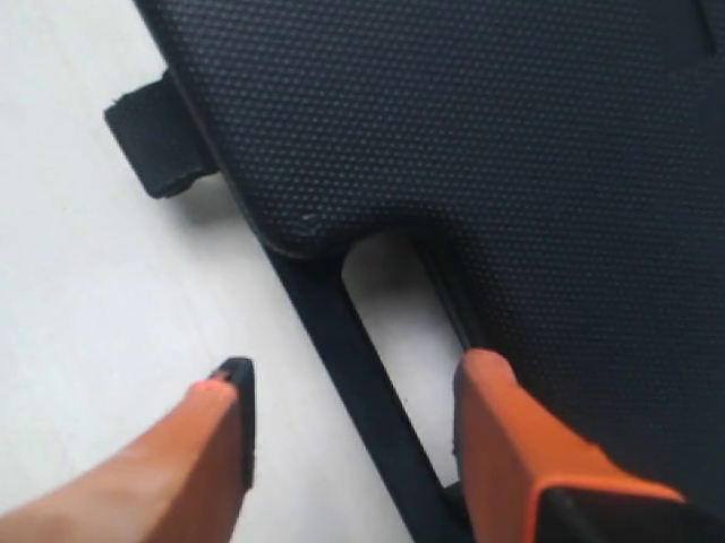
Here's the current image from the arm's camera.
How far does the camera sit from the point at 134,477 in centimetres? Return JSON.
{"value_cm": 7.1}
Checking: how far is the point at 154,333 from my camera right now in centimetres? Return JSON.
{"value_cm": 16.4}
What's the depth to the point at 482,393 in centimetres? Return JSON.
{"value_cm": 9.8}
